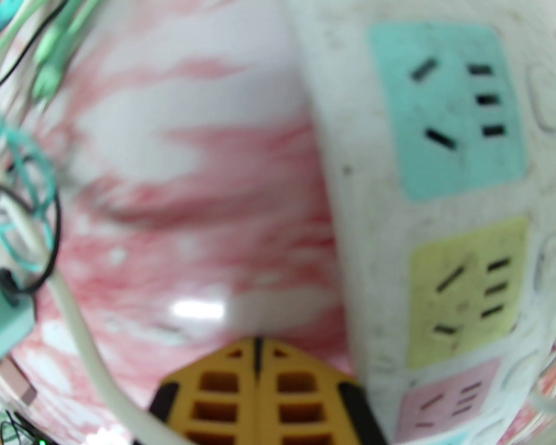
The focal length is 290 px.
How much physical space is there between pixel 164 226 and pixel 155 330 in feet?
0.14

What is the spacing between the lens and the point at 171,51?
78 millimetres

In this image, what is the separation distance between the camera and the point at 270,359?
0.07 metres

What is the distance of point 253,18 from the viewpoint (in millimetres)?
72

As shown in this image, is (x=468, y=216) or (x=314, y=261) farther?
(x=314, y=261)

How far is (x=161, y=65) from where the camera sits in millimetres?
79

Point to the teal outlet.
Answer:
(447, 108)

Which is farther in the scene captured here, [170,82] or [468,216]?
[170,82]

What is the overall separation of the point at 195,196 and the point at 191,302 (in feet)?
0.12

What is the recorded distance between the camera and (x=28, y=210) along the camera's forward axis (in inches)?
3.59

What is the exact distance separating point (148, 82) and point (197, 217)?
4.7cm

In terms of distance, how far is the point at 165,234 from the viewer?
9.1cm

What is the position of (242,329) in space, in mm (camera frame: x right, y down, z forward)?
(-6, 41, 94)

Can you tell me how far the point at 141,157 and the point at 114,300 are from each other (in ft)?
0.19

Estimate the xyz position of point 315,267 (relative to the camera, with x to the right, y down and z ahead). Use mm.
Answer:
(17, 17, 85)

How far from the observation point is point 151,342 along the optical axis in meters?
0.10

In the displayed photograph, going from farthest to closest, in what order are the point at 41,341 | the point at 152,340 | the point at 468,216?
the point at 41,341 > the point at 152,340 > the point at 468,216

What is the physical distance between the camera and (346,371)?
0.301 feet
